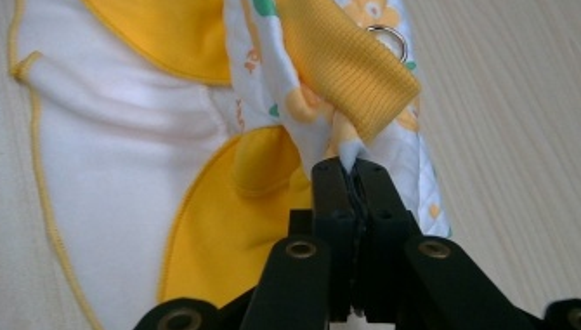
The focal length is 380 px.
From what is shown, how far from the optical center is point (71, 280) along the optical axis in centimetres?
15.5

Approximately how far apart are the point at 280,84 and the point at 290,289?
6.4 centimetres

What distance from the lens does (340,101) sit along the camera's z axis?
0.322ft

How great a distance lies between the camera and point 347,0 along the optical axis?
12.6cm

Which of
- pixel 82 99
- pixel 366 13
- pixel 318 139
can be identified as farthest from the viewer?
pixel 82 99

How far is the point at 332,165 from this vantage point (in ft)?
0.31

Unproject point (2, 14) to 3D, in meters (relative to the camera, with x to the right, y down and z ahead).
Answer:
(-0.130, -0.068, 0.179)

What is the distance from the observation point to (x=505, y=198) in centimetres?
21.8

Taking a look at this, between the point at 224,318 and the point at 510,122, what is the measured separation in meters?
0.24

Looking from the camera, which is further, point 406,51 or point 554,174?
point 554,174

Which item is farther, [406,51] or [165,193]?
[165,193]

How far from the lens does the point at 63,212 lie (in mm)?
162

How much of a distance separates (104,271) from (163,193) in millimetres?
39

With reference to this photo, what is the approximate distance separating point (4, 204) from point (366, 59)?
0.15 metres

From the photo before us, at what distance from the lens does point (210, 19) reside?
0.641 ft

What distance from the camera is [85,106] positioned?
17.5 centimetres

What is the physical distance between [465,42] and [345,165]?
197 mm

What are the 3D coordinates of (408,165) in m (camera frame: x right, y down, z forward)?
(0.036, 0.000, 0.114)

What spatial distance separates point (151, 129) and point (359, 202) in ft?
0.41

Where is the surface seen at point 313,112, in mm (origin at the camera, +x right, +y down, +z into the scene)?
(6, -15, 104)

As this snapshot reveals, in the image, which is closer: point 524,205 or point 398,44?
point 398,44

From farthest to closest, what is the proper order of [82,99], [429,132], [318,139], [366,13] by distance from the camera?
[429,132] → [82,99] → [366,13] → [318,139]

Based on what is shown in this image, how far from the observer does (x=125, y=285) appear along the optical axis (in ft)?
0.52
